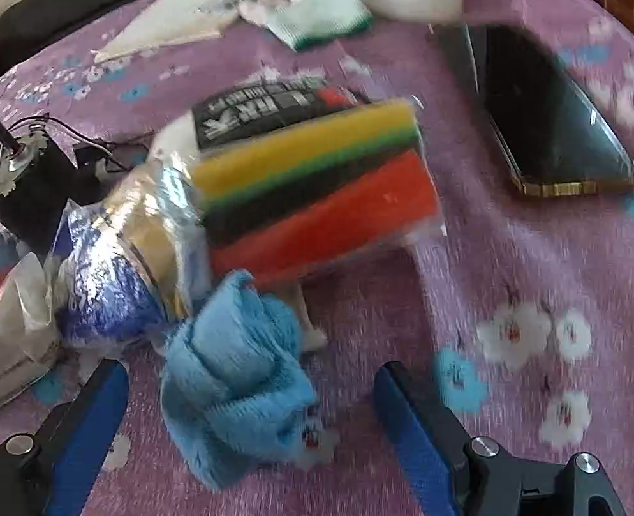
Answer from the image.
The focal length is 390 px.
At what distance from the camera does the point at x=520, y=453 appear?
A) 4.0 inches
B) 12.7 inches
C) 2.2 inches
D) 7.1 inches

A) 4.0 inches

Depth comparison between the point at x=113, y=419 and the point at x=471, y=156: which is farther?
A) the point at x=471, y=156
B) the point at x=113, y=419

A) the point at x=471, y=156

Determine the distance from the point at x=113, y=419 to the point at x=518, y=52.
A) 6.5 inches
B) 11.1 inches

B) 11.1 inches

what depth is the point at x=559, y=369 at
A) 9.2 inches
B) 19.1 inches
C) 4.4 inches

C) 4.4 inches

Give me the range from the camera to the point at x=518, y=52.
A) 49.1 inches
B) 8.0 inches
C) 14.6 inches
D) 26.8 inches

B) 8.0 inches

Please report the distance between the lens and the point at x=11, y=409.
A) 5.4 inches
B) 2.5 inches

A) 5.4 inches

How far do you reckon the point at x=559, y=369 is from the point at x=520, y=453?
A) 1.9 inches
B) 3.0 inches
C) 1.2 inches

C) 1.2 inches

